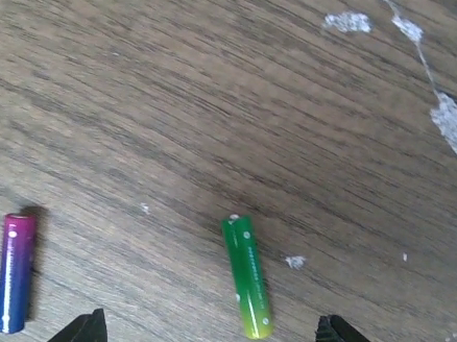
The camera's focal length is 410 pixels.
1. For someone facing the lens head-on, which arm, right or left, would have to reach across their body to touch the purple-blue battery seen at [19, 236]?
left
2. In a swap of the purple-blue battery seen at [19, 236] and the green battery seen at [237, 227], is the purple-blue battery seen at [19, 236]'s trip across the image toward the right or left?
right
